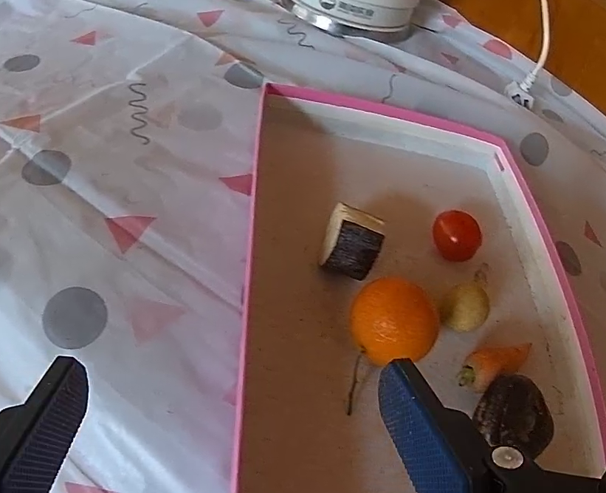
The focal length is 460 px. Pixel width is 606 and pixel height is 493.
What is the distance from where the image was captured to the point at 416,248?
26.4 cm

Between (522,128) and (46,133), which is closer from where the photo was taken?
(46,133)

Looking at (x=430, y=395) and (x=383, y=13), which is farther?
(x=383, y=13)

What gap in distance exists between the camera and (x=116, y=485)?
0.161 m

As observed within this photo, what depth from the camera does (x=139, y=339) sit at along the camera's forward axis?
188 mm

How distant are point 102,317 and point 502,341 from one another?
0.212m

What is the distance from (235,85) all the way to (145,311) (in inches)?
8.01

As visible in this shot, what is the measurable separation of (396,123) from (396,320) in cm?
17.3

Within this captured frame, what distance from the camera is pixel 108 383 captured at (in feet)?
0.570

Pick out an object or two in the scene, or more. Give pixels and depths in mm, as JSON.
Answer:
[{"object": "white tablecloth", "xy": [0, 79], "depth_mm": 277}, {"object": "worktop", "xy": [59, 138], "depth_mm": 251}, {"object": "red tomato-like fruit", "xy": [455, 236], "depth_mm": 252}, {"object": "little carrot", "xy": [494, 361], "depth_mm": 203}, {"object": "pale yellow fruit", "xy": [465, 306], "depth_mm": 220}, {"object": "dark lumpy fruit", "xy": [513, 419], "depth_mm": 178}]

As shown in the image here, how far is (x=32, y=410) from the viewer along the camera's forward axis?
0.077 m

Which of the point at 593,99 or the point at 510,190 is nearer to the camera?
the point at 510,190

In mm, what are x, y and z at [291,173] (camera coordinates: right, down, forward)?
(-6, -44, 274)

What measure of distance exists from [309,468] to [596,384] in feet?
0.528

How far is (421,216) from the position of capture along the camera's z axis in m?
0.282

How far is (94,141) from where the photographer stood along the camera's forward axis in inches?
10.10

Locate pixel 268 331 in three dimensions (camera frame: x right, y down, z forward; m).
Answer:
(-0.015, 0.039, 0.205)

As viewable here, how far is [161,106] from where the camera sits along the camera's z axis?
0.966 feet
